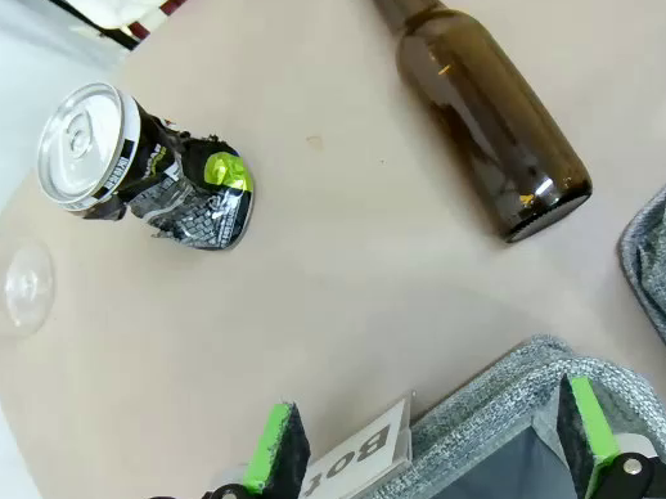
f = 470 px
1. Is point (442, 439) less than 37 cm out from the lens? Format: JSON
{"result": true}
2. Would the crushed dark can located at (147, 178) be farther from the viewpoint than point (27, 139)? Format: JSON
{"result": false}
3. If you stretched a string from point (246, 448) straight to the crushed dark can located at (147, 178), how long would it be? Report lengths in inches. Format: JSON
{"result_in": 6.8}
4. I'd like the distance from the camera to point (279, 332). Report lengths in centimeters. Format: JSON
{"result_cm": 26.8}
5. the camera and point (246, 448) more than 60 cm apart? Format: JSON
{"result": false}
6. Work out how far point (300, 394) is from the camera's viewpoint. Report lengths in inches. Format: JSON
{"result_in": 10.2}
